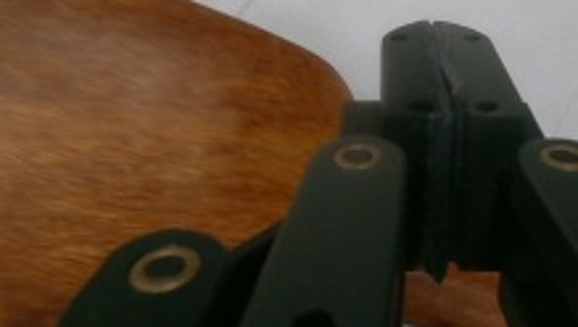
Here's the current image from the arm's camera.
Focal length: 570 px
[request] Depth of the spot at (558, 22) from the viewer, in millimetres?
[reply] Around 157mm.
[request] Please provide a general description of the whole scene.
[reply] A black gripper with its jaws together occupies the right and lower parts of the view, with brass-coloured rings visible at its joints. Beneath it is a brown, wood-grained surface with a rounded edge, and a pale surface appears beyond it. No separate object can be seen resting on the brown surface.
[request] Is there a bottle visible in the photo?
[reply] No, there is no bottle visible in the photo.
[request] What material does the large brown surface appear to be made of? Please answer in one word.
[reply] Wood
